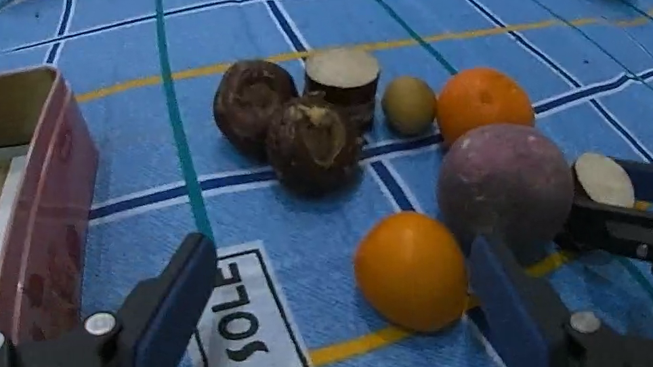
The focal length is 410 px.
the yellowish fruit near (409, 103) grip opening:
2.4 centimetres
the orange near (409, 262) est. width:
3.3 centimetres
